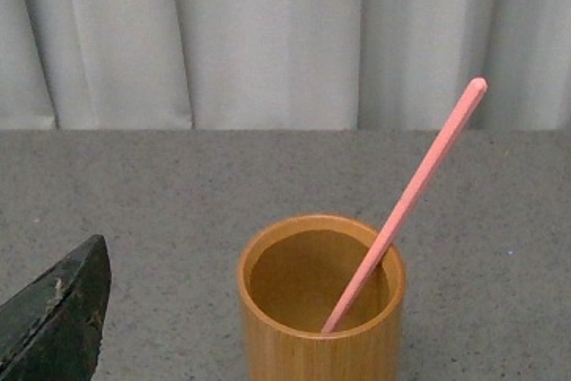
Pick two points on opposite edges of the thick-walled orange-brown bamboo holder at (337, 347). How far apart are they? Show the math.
True size ≈ 7.1 cm
Endpoints: (246, 347), (397, 347)
Apparent size = 397 - 246 = 151 px
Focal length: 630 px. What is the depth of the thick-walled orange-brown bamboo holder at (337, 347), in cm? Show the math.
Depth = focal length · true size / apparent size = 630 · 7.1 / 151 = 29.6 cm
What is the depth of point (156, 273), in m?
0.469
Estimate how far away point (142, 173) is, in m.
0.572
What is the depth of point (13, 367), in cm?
7.2
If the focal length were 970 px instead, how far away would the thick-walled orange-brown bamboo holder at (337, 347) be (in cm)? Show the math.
Depth = focal length · true size / apparent size = 970 · 7.1 / 151 = 45.6 cm
